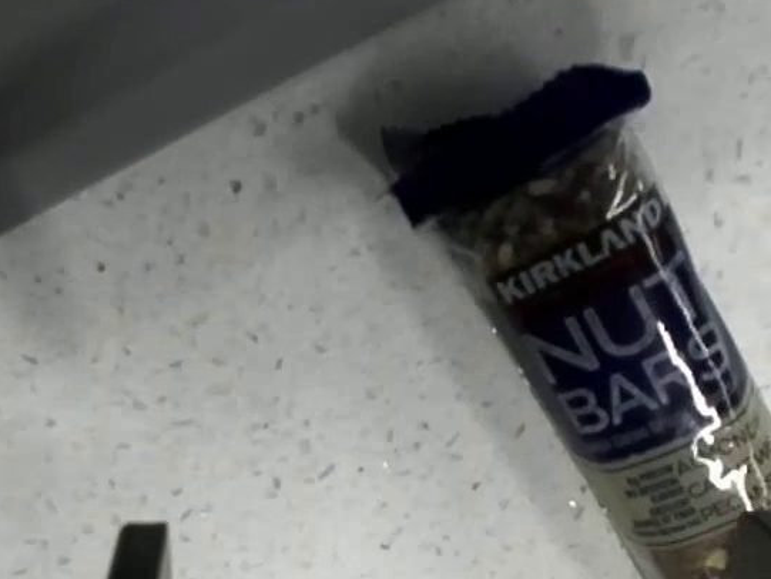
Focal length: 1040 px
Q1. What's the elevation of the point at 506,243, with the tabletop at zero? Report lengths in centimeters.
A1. ~1.5 cm

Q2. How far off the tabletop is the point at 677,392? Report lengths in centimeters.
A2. ~1.9 cm

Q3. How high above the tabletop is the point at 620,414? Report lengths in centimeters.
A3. ~1.9 cm

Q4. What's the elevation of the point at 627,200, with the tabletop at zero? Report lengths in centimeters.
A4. ~1.7 cm

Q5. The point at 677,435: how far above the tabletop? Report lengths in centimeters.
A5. ~1.9 cm

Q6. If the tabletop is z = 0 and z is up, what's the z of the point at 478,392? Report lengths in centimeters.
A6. ~0.0 cm

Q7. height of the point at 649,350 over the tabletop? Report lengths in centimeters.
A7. ~1.9 cm

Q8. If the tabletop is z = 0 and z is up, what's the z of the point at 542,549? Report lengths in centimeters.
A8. ~0.0 cm

